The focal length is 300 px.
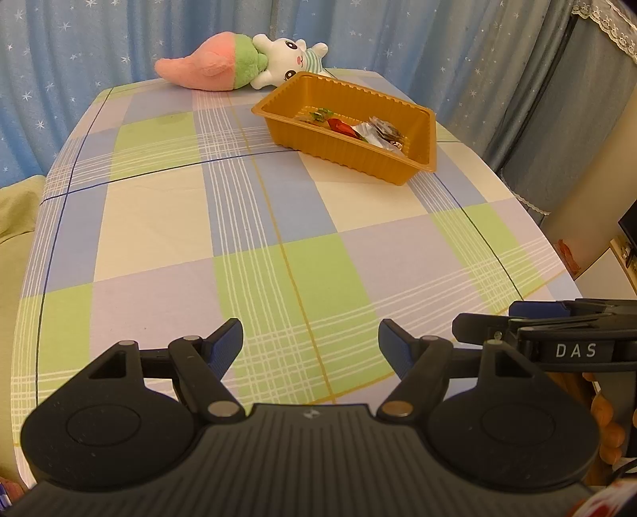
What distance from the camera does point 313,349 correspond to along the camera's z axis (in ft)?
0.888

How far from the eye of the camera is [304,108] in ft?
1.762

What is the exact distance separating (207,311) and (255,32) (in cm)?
71.6

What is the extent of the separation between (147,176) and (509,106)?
1490mm

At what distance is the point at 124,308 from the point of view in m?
0.263

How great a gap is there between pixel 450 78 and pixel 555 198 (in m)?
0.854

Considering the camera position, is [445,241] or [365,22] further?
[365,22]

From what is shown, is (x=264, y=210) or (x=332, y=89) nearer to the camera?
(x=264, y=210)

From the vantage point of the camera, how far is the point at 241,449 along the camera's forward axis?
4.8cm

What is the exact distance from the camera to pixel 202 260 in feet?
1.026

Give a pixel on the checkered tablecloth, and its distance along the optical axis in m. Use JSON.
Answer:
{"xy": [279, 222], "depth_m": 0.360}

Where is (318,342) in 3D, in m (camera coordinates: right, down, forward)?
(0.007, 0.086, 0.276)

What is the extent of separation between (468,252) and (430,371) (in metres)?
0.353

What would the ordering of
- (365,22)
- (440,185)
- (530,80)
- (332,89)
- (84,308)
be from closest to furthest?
(84,308) < (440,185) < (332,89) < (365,22) < (530,80)

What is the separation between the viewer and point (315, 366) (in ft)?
0.855

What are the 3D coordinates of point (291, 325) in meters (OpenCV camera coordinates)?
(-0.019, 0.071, 0.282)

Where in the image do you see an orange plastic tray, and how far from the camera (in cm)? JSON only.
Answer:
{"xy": [426, 131], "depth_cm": 45.2}

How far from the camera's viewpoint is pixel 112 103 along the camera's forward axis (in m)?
0.515

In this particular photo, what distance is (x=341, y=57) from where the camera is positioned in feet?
2.528
